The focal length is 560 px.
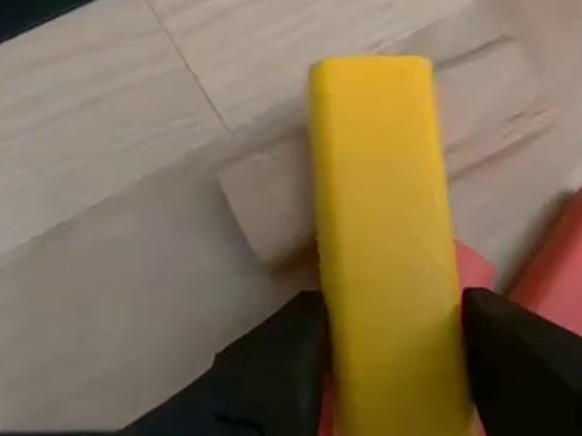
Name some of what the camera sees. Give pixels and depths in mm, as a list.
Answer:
- yellow block (380,267): 96 mm
- tan block (276,189): 111 mm

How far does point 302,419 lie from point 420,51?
0.092m

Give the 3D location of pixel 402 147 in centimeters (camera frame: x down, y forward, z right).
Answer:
(-1.3, 9.9, 2.0)

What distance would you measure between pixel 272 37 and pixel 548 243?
7.9 cm

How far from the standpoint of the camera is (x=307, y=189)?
11.1cm

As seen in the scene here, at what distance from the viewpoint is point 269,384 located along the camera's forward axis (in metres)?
0.068

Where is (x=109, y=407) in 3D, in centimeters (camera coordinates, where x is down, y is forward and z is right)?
(3.8, 11.5, -3.6)

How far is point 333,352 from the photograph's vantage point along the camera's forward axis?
96 mm

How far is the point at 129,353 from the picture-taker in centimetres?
11.8

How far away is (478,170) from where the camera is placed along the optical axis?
12.9 centimetres

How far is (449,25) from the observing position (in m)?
0.136

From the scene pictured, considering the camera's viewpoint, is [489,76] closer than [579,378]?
No

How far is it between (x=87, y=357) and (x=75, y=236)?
25 millimetres

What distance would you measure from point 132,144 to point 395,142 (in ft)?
0.196

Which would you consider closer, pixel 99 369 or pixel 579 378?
pixel 579 378

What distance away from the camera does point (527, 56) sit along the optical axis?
0.136 meters

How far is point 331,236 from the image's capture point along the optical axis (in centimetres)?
9.8

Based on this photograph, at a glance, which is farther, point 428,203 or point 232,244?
point 232,244
